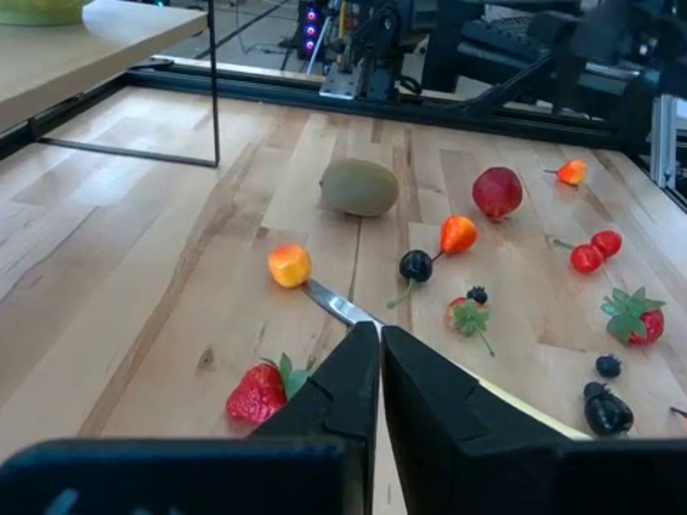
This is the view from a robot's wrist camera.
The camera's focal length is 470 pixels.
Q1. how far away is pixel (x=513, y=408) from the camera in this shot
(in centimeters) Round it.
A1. 7 centimeters.

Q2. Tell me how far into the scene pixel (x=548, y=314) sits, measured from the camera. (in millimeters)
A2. 350 millimeters.

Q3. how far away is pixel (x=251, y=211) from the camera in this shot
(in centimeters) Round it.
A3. 42 centimeters.

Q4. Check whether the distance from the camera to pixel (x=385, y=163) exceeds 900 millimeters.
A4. Nope.

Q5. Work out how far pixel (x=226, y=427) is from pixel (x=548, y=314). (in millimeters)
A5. 246 millimeters.

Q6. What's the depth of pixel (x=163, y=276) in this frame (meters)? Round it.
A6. 0.34 meters.

